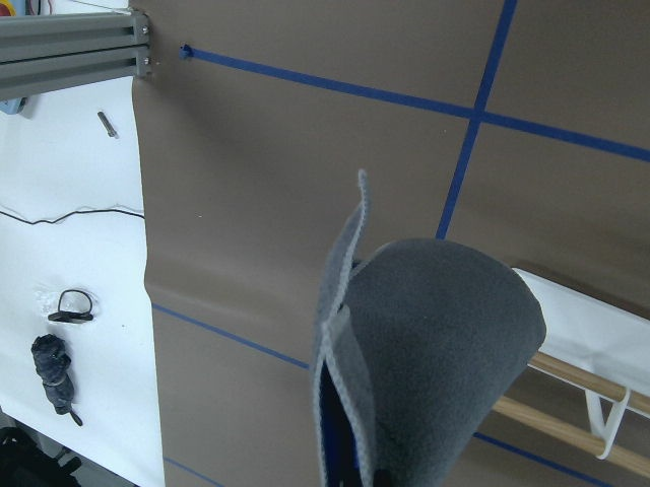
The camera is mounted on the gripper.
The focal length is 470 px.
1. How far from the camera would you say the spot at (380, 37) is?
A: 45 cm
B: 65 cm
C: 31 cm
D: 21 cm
A
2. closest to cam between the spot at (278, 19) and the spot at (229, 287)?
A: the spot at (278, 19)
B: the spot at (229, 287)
A
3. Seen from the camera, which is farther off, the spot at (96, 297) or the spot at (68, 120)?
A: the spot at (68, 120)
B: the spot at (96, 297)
B
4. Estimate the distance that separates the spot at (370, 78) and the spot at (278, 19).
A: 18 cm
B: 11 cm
B
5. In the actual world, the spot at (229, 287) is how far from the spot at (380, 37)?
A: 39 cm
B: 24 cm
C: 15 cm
A
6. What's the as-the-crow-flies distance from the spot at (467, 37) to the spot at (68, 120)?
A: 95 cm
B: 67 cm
B
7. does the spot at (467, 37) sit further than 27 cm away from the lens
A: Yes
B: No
A
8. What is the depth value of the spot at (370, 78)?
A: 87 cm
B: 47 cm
B
